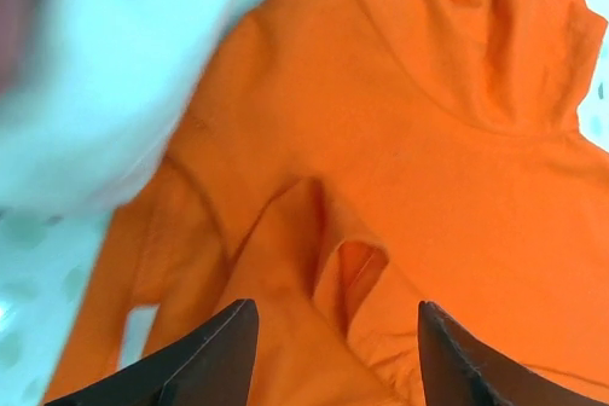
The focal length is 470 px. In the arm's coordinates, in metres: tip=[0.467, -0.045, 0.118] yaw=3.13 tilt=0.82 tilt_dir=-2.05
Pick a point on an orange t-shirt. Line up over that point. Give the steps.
Orange t-shirt: pixel (380, 155)
Spot straight below the gripper: (256, 258)
Offset right in the image: about 0.071 m
Offset up in the image: about 0.052 m
Image right, in the arm's axes = (cos(yaw), sin(yaw)) = (cos(3.13), sin(3.13)) = (-1.000, 0.012)
Image up, in the arm's axes = (-sin(yaw), cos(yaw)) = (-0.012, -1.000)
Move = offset right * image right + offset up * image up = 0.071 * (-1.000, 0.012) + 0.052 * (-0.012, -1.000) = (-0.072, -0.051) m
Goal = tip + move = (0.467, -0.045) + (-0.072, -0.051) = (0.395, -0.096) m
Distance to move = sqrt((-0.072)^2 + (-0.051)^2) = 0.088 m
Lined up before moving (within 0.02 m)? 0.088 >= 0.02, so no
